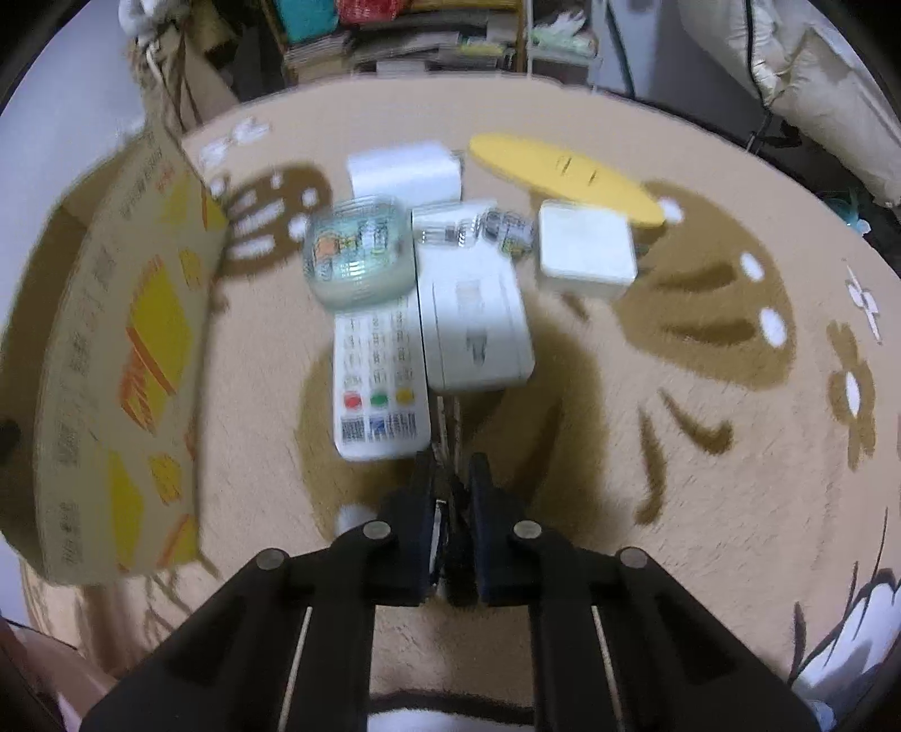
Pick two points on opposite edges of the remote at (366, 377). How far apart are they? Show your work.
Physical size ≈ 4.2 cm
Opposite edges: (332, 381), (424, 372)
Size in the image = √((424 − 332)² + (381 − 372)²) = 92 px
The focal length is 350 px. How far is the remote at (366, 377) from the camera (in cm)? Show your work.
Depth = focal length × physical size / size in the image = 350 × 4.2 / 92 = 16.0 cm
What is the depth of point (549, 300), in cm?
17.2
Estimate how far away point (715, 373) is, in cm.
14.8
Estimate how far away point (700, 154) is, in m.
0.210
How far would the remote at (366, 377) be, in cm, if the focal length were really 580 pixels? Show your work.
Depth = focal length × physical size / size in the image = 580 × 4.2 / 92 = 26.5 cm
